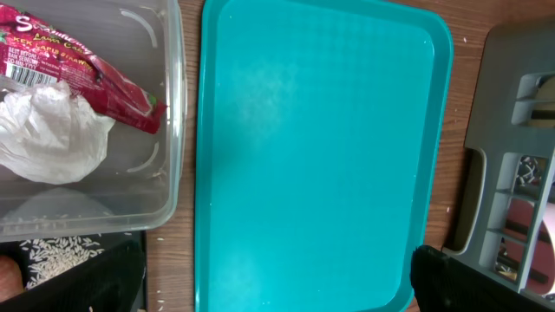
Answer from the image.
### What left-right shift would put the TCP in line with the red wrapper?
left by 0.189 m

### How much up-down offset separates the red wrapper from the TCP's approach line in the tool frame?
up by 0.045 m

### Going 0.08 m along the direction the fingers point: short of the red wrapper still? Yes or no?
yes

